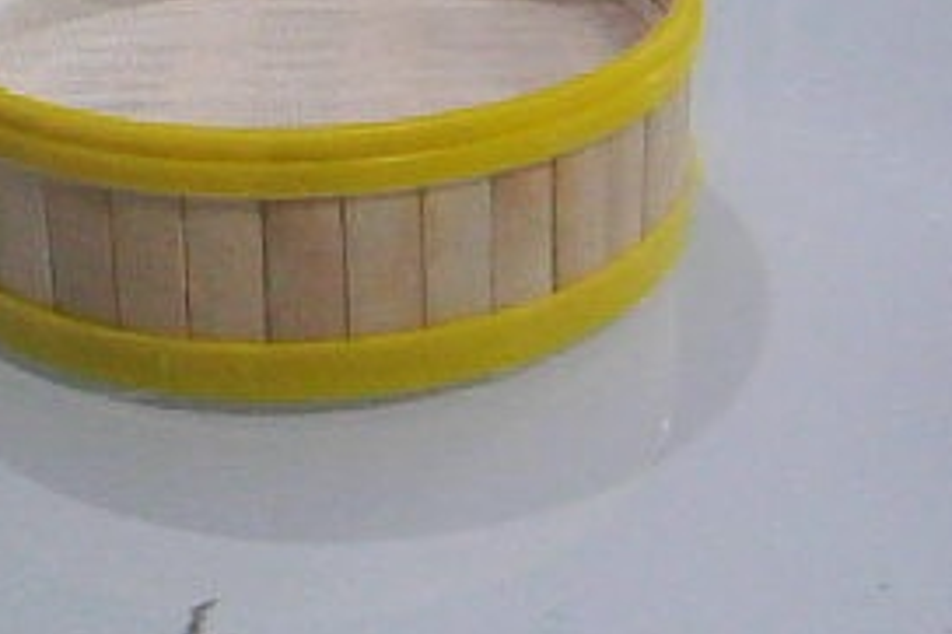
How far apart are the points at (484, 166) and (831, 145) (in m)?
0.177
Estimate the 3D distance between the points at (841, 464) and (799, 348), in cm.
4.7
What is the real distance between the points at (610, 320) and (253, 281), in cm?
9.7
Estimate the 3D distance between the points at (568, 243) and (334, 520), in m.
0.088
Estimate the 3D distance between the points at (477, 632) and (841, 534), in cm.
8.3
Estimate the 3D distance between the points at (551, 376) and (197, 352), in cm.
8.6
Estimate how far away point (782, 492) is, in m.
0.378
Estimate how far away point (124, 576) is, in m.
0.354
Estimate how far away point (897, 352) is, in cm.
42.8
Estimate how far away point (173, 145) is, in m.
0.382
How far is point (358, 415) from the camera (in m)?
0.401
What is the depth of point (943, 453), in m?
0.389
